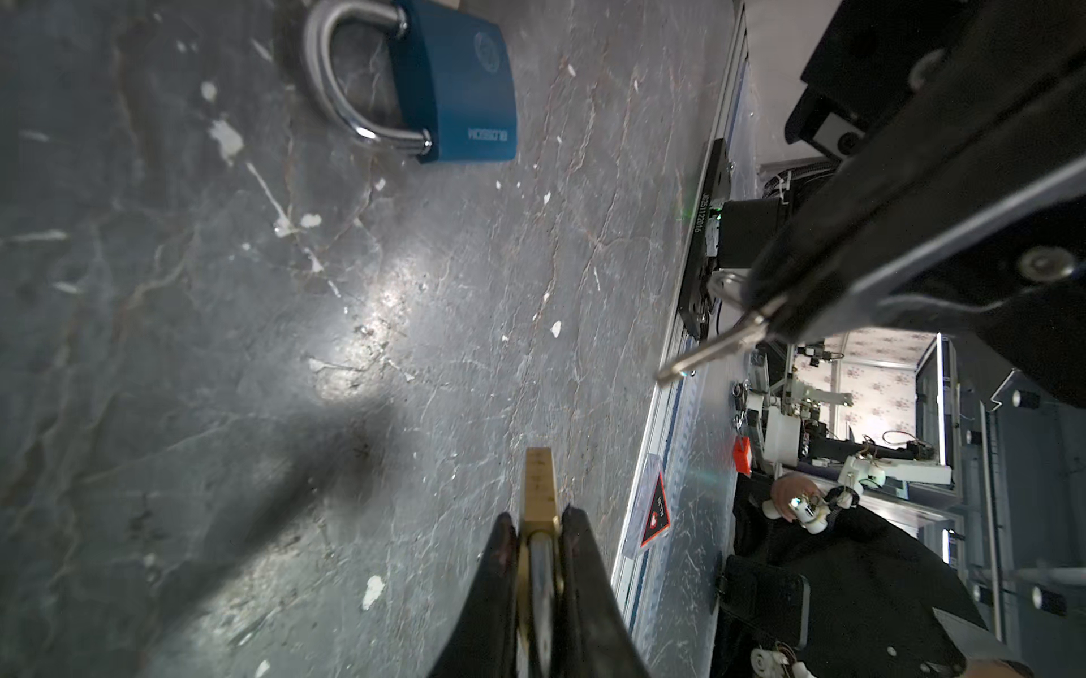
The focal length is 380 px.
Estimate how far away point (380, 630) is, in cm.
11.2
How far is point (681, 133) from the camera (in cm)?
31.1
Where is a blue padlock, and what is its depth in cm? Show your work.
Pixel: (447, 48)
Endpoints: (310, 81), (512, 81)
Size in the image = 512 - 310 = 202 px
Actual size ≈ 5.7 cm
Distance = focal length · actual size / size in the image = 380 · 5.7 / 202 = 10.7 cm
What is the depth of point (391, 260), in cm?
10.6
